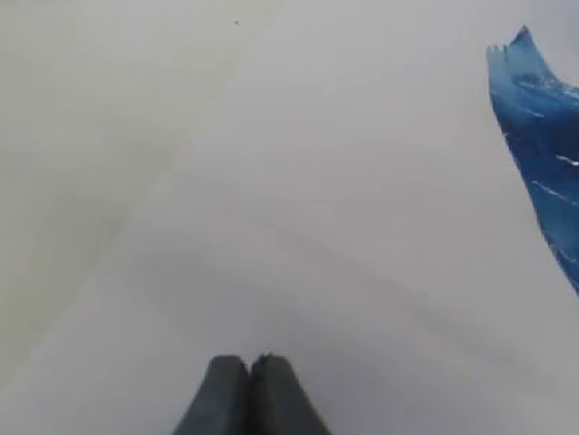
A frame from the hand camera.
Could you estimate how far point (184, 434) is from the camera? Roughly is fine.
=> 4 in
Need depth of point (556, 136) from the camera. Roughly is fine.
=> 7 in
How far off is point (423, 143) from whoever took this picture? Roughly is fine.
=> 7 in
